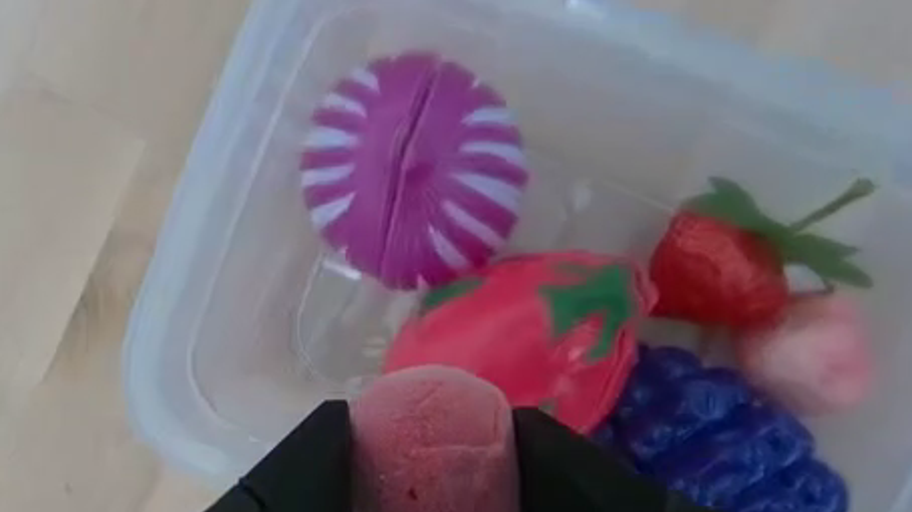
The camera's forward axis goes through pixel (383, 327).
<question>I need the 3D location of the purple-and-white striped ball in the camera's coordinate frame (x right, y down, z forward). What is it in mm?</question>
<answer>(7, -32, 141)</answer>
